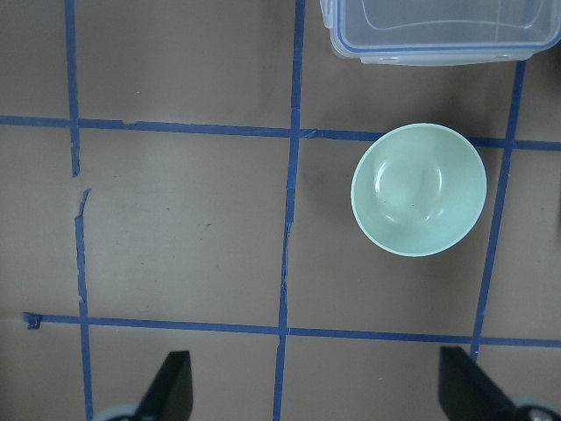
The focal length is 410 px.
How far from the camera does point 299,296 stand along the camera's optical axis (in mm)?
494

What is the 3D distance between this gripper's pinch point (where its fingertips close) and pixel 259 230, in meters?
0.321

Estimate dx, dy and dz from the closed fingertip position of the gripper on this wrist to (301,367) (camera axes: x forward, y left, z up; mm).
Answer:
(353, -13, -140)

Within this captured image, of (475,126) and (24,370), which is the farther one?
(24,370)

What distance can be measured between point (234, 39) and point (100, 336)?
38.9 centimetres

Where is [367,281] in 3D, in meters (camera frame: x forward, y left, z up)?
(0.489, -0.102, -0.085)

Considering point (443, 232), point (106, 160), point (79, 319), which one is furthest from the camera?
point (79, 319)

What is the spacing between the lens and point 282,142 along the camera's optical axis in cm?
45.6

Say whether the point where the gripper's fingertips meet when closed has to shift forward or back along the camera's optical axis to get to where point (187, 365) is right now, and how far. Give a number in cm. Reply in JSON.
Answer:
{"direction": "back", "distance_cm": 2.1}

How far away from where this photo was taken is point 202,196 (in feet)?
1.540

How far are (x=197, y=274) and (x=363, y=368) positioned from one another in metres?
0.238

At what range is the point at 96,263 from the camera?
48.8 cm

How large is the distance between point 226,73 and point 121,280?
0.896 feet

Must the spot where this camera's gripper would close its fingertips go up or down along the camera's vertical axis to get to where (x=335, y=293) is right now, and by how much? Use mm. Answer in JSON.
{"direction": "down", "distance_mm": 42}

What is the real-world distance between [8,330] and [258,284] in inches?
12.64

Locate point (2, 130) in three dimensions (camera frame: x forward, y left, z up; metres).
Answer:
(0.457, 0.316, 0.090)

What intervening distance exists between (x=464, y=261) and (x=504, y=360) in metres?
0.144

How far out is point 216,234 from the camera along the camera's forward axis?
479mm

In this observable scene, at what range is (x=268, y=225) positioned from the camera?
1.562 ft

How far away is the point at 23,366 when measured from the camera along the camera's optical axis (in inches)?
20.42

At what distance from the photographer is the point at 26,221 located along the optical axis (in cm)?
47.8

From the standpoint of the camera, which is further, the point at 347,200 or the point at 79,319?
the point at 79,319

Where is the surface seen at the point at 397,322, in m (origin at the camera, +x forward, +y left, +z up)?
(0.499, -0.141, -0.137)

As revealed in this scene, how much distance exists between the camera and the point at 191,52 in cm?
43.7

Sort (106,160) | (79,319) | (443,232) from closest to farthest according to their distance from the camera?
(443,232), (106,160), (79,319)

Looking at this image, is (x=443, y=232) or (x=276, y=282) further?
(x=276, y=282)

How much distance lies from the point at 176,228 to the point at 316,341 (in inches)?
8.64
